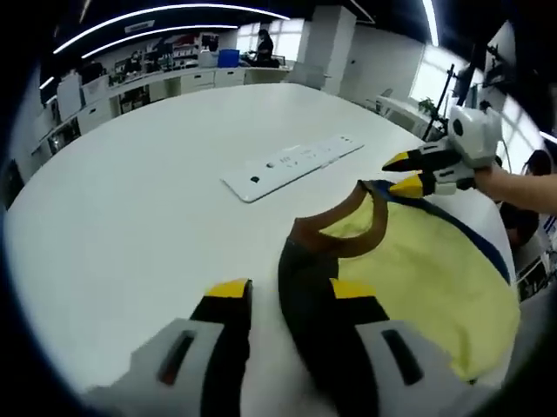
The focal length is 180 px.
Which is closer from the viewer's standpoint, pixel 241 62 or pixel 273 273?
pixel 273 273

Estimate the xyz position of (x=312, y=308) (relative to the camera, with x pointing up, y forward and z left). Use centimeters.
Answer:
(-7.4, 11.4, -1.8)

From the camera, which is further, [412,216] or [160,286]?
[412,216]

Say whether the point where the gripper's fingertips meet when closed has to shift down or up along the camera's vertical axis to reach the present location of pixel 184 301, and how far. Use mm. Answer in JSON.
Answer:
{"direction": "down", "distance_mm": 24}

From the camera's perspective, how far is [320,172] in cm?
25.3

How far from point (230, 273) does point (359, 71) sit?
207.53 inches

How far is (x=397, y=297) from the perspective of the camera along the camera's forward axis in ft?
0.414

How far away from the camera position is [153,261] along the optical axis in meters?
0.125

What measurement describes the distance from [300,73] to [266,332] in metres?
2.886

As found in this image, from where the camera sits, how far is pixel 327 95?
0.749 m

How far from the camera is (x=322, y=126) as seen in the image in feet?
1.285

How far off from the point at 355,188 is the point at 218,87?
2.107 meters

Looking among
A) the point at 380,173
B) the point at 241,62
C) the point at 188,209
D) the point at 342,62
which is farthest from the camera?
the point at 342,62

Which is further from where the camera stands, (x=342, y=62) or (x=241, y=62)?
(x=342, y=62)

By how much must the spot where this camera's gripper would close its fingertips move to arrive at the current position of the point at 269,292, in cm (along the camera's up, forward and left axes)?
(-1.7, 0.5, 1.1)

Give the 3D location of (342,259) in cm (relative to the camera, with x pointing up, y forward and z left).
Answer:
(-4.9, 15.4, -4.9)

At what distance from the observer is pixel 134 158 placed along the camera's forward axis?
0.220 metres

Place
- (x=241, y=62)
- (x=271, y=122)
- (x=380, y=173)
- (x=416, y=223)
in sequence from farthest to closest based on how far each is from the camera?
(x=241, y=62)
(x=271, y=122)
(x=380, y=173)
(x=416, y=223)

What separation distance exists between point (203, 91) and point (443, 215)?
79.4 cm

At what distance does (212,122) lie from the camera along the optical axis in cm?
33.2

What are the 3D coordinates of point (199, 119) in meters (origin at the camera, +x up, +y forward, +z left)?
(0.189, 0.344, 0.195)

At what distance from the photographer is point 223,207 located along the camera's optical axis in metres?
0.182

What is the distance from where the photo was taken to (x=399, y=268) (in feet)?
0.492

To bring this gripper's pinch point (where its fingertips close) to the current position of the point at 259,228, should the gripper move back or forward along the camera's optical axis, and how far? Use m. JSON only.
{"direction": "forward", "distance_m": 0.047}

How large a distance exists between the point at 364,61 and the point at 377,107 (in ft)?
7.552

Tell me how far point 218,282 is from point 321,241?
3.72 inches

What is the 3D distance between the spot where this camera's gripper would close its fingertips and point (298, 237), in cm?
4.3
